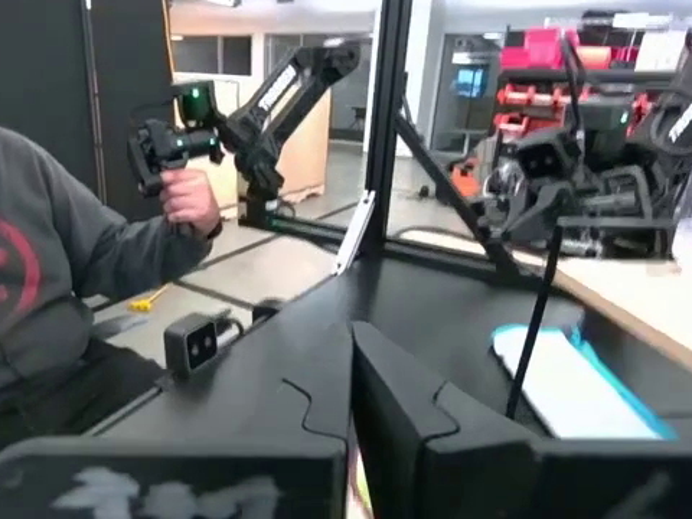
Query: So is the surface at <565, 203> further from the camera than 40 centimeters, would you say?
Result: yes
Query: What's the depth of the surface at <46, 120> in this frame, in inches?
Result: It's about 74.9 inches away.
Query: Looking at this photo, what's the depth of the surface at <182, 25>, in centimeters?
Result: Roughly 406.6 centimeters.
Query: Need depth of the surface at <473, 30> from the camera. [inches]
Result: The depth is 167.0 inches.
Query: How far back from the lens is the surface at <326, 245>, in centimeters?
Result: The camera is 88.7 centimeters from the surface at <326, 245>.
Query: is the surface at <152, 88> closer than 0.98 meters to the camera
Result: no
